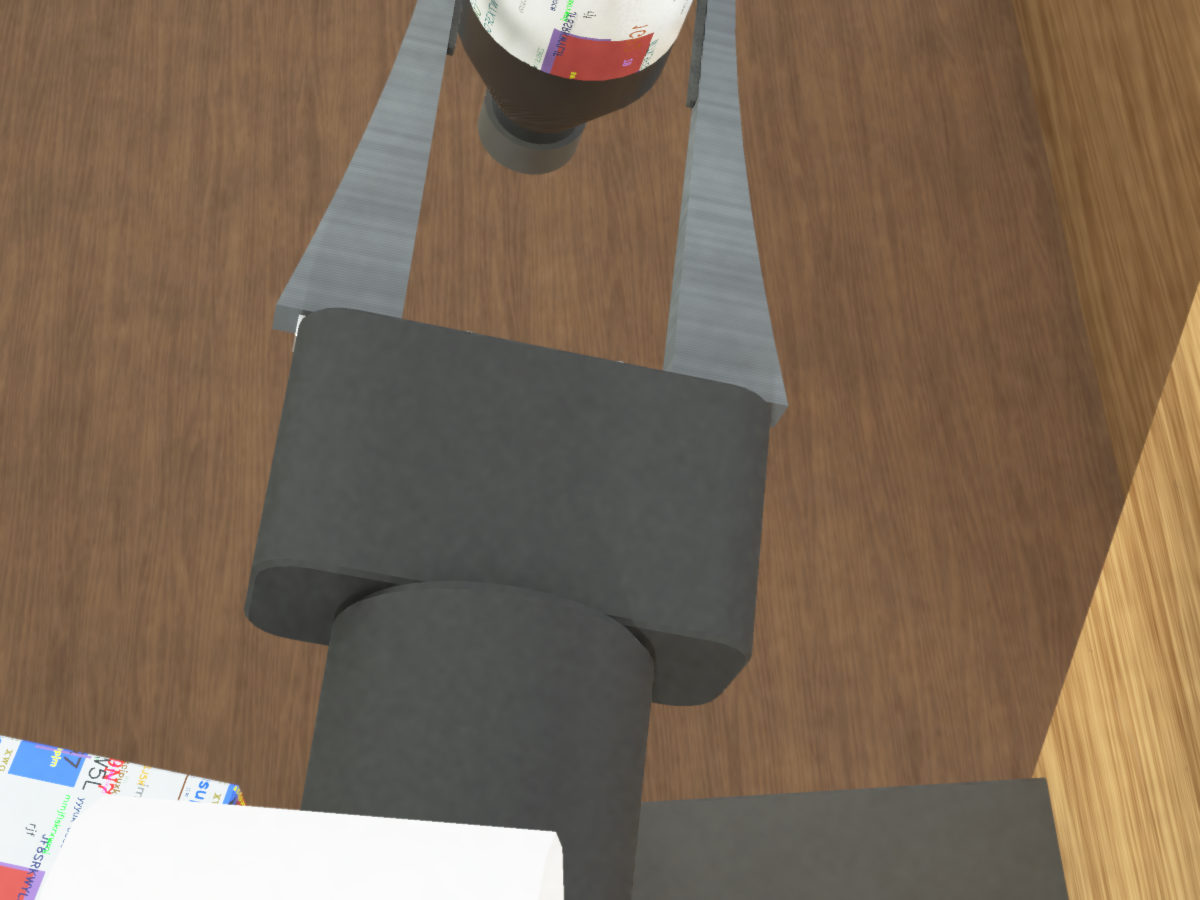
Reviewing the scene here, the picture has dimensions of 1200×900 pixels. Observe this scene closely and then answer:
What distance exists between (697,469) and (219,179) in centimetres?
146.9

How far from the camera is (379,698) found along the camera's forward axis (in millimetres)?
419

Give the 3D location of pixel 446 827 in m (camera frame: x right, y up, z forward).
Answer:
(-0.020, -0.049, 0.273)

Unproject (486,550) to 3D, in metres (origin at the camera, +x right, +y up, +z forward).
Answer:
(-0.024, -0.021, 0.439)

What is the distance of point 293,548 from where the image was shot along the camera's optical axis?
0.431 m

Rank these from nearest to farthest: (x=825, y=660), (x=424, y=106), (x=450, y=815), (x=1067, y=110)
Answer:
(x=450, y=815)
(x=424, y=106)
(x=825, y=660)
(x=1067, y=110)

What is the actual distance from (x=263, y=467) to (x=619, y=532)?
1275 mm

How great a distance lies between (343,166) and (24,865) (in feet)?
4.468

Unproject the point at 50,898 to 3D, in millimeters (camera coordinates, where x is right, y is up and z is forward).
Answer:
(-66, -54, 255)

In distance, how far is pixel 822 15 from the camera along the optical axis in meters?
1.952

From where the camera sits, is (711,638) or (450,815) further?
(711,638)

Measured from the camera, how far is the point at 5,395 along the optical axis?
1739 millimetres

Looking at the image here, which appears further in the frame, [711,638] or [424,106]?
[424,106]

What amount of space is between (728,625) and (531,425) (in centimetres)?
6.0

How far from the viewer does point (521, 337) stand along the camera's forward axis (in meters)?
1.757

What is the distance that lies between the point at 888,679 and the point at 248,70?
2.714 ft

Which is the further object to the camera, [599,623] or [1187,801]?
[1187,801]

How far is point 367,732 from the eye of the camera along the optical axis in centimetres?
41.7

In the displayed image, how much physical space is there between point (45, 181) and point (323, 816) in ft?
5.508

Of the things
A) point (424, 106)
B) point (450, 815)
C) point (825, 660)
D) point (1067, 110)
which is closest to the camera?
point (450, 815)

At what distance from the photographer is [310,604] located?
44.9 centimetres

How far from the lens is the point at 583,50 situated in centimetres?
53.1

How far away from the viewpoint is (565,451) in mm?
453
